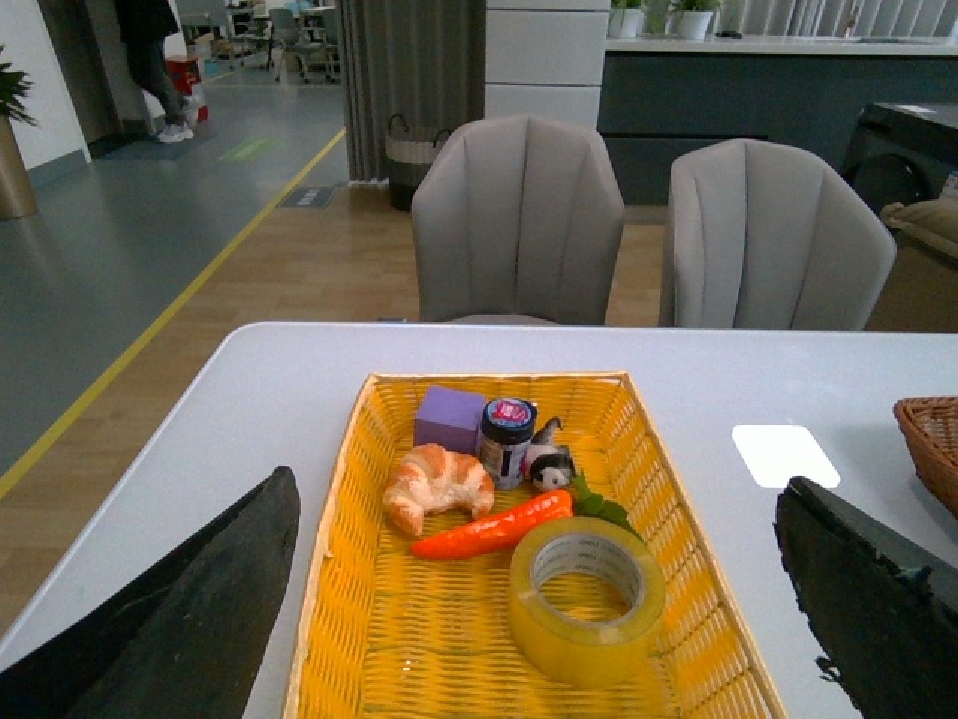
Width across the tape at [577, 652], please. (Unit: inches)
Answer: Around 4.1in.
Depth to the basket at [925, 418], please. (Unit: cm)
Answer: Around 60.9cm.
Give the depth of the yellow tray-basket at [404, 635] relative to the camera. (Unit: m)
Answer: Around 0.429m.
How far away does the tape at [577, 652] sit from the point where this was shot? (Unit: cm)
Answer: Around 38.4cm.
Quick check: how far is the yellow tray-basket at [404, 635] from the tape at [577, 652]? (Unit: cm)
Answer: Around 12.5cm.
